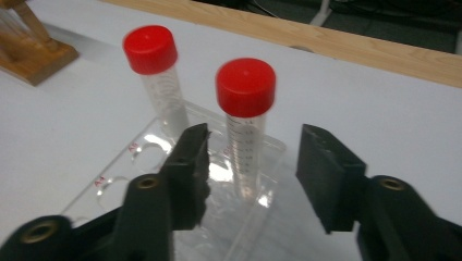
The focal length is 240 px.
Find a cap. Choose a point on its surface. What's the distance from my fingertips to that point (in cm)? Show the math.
Where the fingertips would meet: pixel (249, 148), depth ≈ 11.2 cm
Cap: pixel (245, 76), depth ≈ 7.8 cm
Ahead = object depth - fingertip depth = 7.8 - 11.2 = -3.4 cm
Right of the fingertips ≈ -0.4 cm
Down from the fingertips ≈ -2.6 cm
Straight-line distance = sqrt(ahead^2 + right^2 + down^2) = sqrt((-3.4)^2 + (-0.4)^2 + (-2.6)^2) = 4.3 cm
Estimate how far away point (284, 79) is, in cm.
26.3
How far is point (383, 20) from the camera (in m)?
1.417
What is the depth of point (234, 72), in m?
0.079
